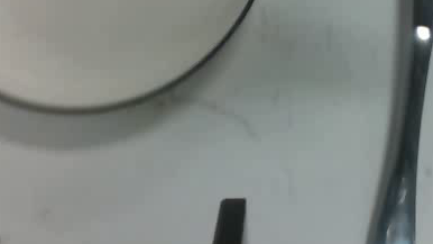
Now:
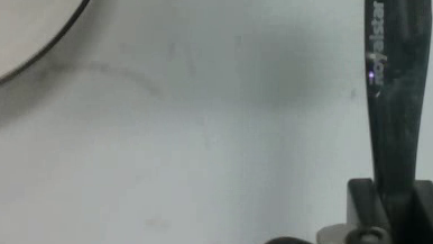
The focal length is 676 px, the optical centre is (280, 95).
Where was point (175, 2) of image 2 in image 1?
[287, 61]
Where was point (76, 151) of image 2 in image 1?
[177, 174]
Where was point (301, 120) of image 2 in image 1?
[379, 183]
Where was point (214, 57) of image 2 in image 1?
[312, 114]
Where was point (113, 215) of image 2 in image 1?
[198, 237]
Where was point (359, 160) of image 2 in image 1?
[426, 229]
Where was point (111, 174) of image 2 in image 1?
[203, 200]
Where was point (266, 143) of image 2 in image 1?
[344, 198]
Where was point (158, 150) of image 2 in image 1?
[248, 186]
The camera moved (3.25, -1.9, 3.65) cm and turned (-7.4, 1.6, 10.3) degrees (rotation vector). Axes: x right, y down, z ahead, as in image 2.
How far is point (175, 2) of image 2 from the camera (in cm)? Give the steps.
Same point in image 1: (287, 61)
Lens distortion: small
Corrected for the turn = (287, 61) rotated by (7.4, -1.6, -10.3) degrees = (254, -26)
Parallax in x = 254 - 175 = 79 px
Pixels from centre = 254 - 280 = -26 px
Depth = (focal length * move right - pixels from centre * move ahead) / parallax = (676 * 3.25 - (-26) * 3.65) / 79 = (2197 - (-94.9)) / 79 = 2291.9 / 79 = 29.0 cm
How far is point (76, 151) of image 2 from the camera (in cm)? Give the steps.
Same point in image 1: (177, 174)
Lens distortion: small
Corrected for the turn = (177, 174) rotated by (7.4, -1.6, -10.3) degrees = (167, 106)
Parallax in x = 167 - 76 = 91 px
Pixels from centre = 167 - 280 = -113 px
Depth = (focal length * move right - pixels from centre * move ahead) / parallax = (676 * 3.25 - (-113) * 3.65) / 91 = (2197 - (-412.45)) / 91 = 2609.45 / 91 = 28.7 cm
